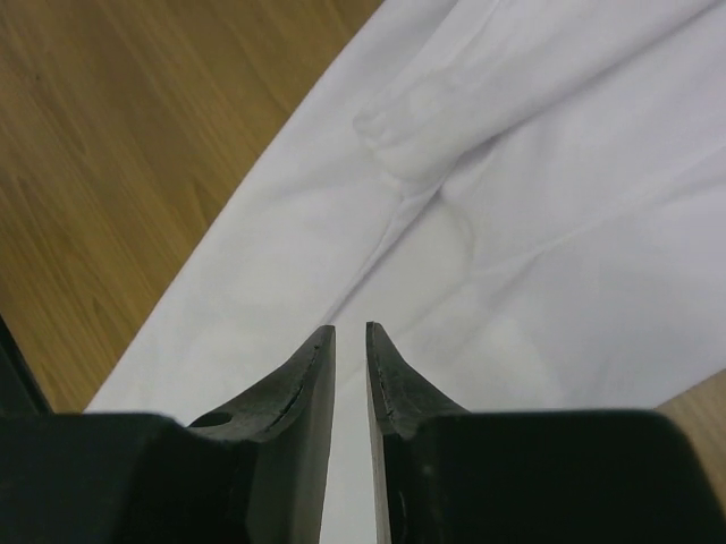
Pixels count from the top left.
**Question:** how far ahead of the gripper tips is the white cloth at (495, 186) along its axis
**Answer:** Approximately 96 millimetres.

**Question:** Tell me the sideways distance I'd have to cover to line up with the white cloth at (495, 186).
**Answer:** 70 millimetres right.

